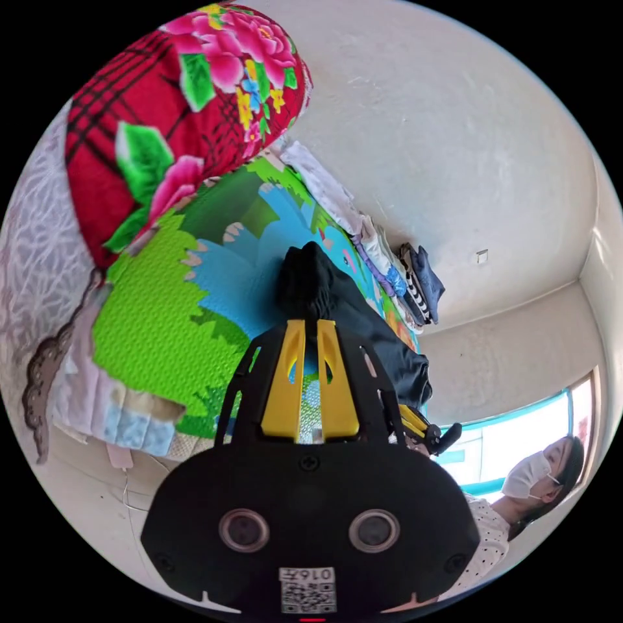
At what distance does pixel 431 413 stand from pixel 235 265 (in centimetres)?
215.1

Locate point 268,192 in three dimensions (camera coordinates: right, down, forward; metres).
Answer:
(-0.090, -0.254, 0.316)

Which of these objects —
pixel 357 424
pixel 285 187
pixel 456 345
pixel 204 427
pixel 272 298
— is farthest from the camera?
pixel 456 345

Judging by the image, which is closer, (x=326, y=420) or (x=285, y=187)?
(x=326, y=420)

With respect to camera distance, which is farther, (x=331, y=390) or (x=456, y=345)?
(x=456, y=345)

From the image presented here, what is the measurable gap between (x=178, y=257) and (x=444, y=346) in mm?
2273

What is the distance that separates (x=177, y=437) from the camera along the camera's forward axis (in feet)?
0.42

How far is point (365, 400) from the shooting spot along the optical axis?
6.9 centimetres

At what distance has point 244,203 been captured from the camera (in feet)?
0.83

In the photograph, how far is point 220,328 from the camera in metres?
0.18

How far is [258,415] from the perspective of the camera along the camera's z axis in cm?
6.4

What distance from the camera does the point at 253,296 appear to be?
0.738 ft

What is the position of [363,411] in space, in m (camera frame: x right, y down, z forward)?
(0.020, 0.037, 0.065)

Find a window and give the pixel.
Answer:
[513,441]

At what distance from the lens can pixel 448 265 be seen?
1.04m

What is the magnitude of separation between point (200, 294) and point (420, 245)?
1132 mm

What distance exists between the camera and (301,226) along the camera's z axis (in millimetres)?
385

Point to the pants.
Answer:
[311, 279]

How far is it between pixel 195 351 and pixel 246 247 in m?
0.15
